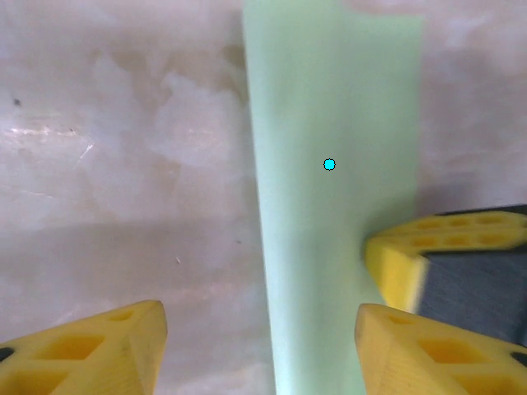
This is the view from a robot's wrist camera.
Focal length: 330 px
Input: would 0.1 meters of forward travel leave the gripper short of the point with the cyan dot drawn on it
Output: nope
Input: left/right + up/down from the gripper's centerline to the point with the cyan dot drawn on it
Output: 0.030 meters to the right, 0.024 meters up
